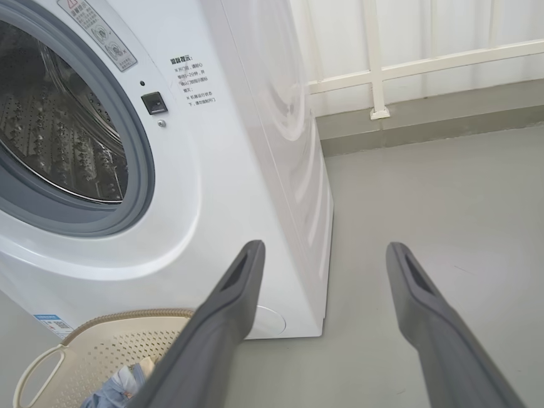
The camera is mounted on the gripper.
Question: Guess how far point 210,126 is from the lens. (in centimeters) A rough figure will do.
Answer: 33 cm.

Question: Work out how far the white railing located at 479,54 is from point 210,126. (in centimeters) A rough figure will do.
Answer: 105 cm.

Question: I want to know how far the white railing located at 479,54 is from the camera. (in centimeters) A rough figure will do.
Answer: 93 cm.

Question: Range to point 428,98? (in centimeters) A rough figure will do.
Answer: 115 cm.

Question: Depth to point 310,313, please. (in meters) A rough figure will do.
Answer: 0.50 m.

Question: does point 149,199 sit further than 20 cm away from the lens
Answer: Yes.

